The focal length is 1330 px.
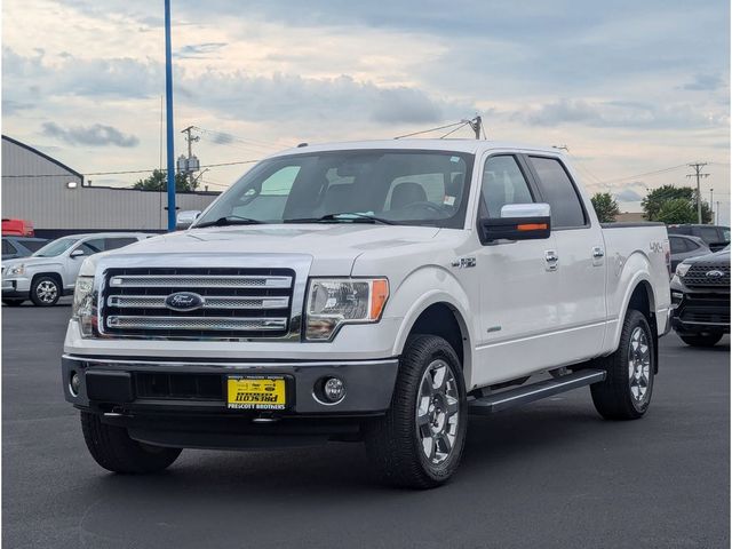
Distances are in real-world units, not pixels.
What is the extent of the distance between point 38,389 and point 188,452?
4266 mm

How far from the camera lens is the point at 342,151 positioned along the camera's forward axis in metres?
8.63

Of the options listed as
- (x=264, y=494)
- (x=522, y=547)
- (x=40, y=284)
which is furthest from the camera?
(x=40, y=284)

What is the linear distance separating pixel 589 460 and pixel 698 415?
2.26 metres

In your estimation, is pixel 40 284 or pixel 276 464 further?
pixel 40 284

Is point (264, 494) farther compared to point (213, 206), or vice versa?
point (213, 206)

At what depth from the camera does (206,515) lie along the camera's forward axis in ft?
21.4

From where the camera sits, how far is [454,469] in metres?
7.30

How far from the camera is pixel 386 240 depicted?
286 inches

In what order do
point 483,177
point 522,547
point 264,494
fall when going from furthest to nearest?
point 483,177 → point 264,494 → point 522,547

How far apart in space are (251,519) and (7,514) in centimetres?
124

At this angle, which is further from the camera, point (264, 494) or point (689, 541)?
point (264, 494)

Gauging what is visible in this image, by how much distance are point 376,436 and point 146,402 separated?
3.91 ft

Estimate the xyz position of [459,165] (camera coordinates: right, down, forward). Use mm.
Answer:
(584, -684, 8297)

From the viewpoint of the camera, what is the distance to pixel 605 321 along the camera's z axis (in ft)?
31.4

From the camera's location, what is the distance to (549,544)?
5805 millimetres

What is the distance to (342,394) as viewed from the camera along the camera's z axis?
6609 mm

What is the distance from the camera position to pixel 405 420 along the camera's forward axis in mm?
6816

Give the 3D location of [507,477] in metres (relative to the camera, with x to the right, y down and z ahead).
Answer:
(0.80, 1.15, 7.52)

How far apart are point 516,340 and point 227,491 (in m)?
2.13

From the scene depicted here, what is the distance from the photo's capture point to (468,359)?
768 cm

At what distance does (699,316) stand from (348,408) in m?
10.8

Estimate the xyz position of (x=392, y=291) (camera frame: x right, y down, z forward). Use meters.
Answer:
(0.14, 0.09, 6.83)
